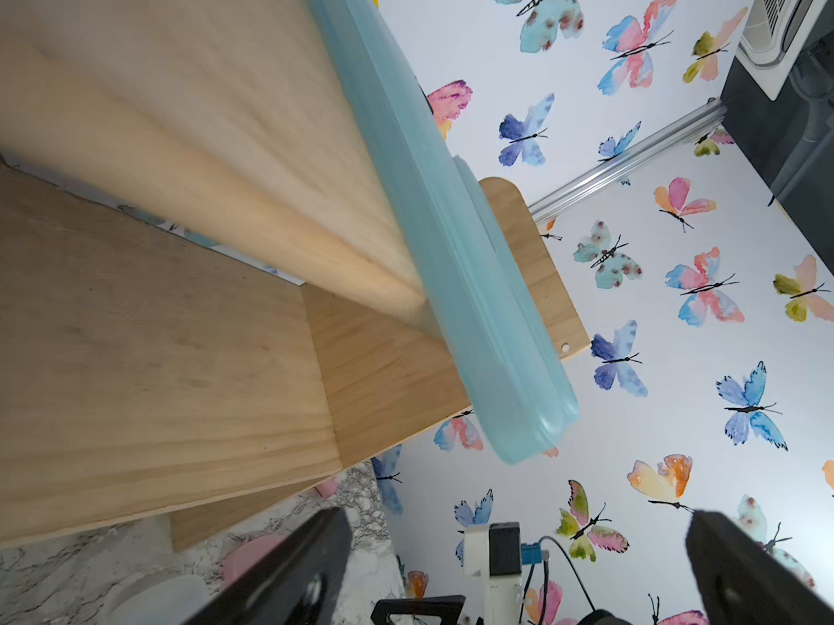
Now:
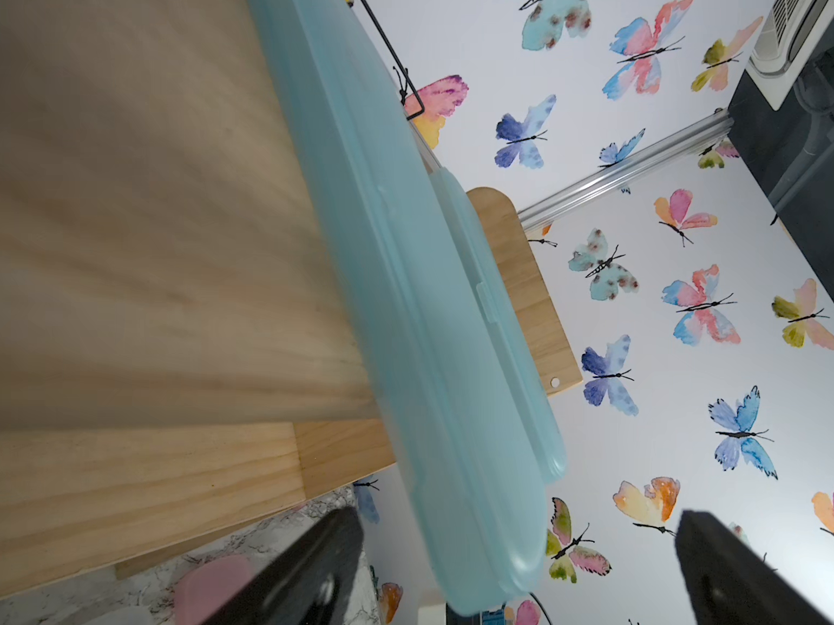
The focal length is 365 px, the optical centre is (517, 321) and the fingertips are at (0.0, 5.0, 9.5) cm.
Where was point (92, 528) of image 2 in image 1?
[174, 472]
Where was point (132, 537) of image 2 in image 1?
[206, 483]
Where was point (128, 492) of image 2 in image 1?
[197, 447]
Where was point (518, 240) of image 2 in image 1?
[526, 222]
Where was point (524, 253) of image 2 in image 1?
[532, 234]
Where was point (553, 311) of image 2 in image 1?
[561, 285]
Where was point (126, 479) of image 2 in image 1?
[198, 435]
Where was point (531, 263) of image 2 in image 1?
[539, 242]
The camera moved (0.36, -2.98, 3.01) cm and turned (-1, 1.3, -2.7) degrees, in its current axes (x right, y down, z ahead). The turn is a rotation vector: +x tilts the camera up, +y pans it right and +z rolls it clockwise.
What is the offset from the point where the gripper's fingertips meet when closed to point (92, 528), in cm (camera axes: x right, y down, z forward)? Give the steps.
Same point in image 1: (174, 472)
Lens distortion: small
Corrected for the turn = (174, 472) rotated by (1, -1.3, 2.7) degrees = (154, 451)
Parallax in y = 451 - 528 = -77 px
Pixels from centre = 451 - 321 = 130 px
Depth = (focal length * move down - pixels from centre * move ahead) / parallax = (365 * (-2.98) - 130 * 3.01) / (-77) = (-1087.7 - 391.3) / (-77) = -1479 / (-77) = 19.2 cm
Right of the camera ≈ -22.5 cm
Down from the camera ≈ 10.2 cm
From the fingertips = (right, down, depth) - fingertips = (-22.5, 10.2, 19.2) - (0.0, 5.0, 9.5) = (-22.5, 5.2, 9.7) cm
Would the fingertips close on that exact spot? no
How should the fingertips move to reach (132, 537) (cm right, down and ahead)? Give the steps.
Same point in image 1: (206, 483)
Lens distortion: small
Corrected for the turn = (206, 483) rotated by (1, -1.3, 2.7) degrees = (186, 463)
Parallax in y = 463 - 537 = -74 px
Pixels from centre = 463 - 321 = 142 px
Depth = (focal length * move down - pixels from centre * move ahead) / parallax = (365 * (-2.98) - 142 * 3.01) / (-74) = (-1087.7 - 427.42) / (-74) = -1515.12 / (-74) = 20.5 cm
Right of the camera ≈ -21.8 cm
Down from the camera ≈ 11.4 cm
From the fingertips = (right, down, depth) - fingertips = (-21.8, 11.4, 20.5) - (0.0, 5.0, 9.5) = (-21.8, 6.4, 11.0) cm
Would the fingertips close on that exact spot? no
